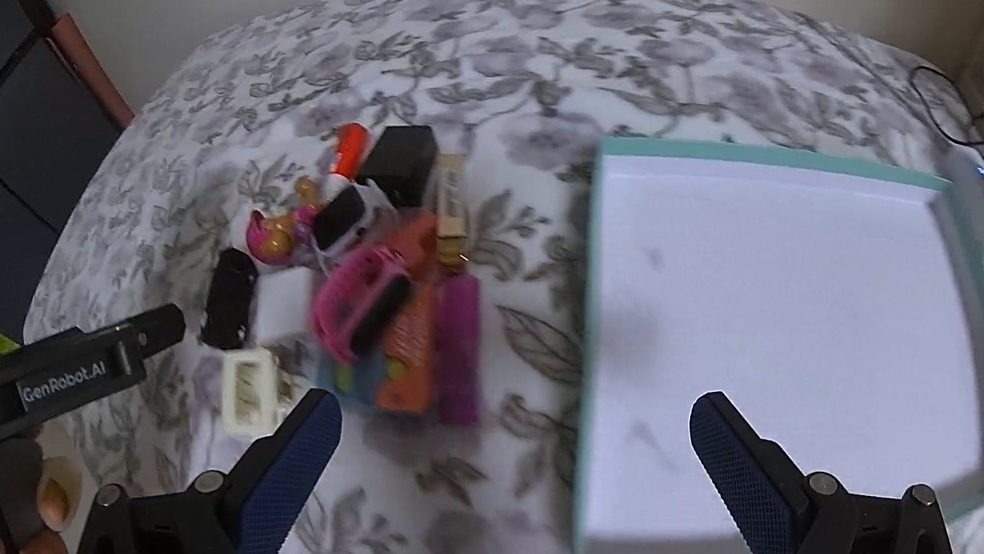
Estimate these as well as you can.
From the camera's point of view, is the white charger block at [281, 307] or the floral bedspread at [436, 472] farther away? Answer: the white charger block
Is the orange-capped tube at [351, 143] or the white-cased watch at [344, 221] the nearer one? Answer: the white-cased watch
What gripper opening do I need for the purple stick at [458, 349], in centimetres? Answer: 2 centimetres
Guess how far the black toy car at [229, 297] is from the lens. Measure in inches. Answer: 9 inches
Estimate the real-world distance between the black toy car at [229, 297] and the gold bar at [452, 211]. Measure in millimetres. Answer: 164 millimetres
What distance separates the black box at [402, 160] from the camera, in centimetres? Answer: 26 centimetres
